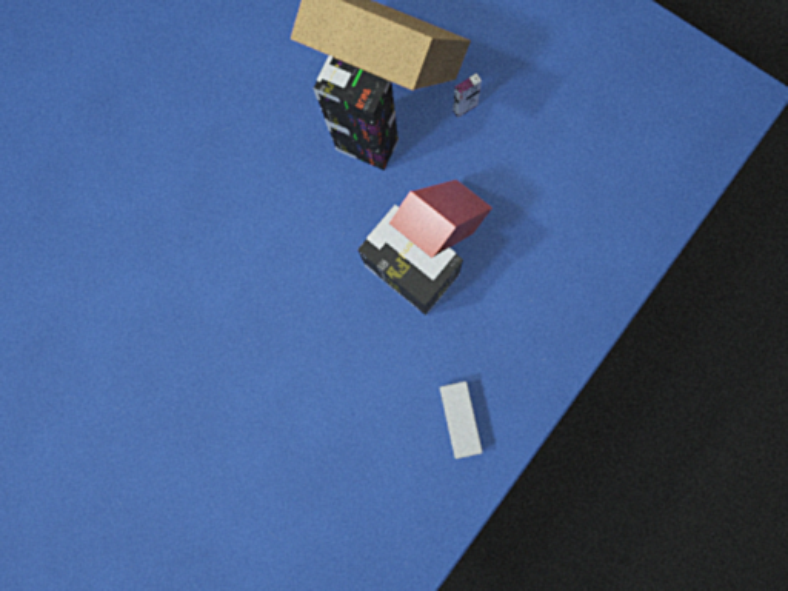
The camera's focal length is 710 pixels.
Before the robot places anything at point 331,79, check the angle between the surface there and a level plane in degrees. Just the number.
0
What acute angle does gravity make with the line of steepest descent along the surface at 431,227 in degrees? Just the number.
63
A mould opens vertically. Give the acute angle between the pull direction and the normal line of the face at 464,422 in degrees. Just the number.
0
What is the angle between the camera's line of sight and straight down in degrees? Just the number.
9
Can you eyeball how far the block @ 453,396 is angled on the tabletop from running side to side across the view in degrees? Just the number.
78
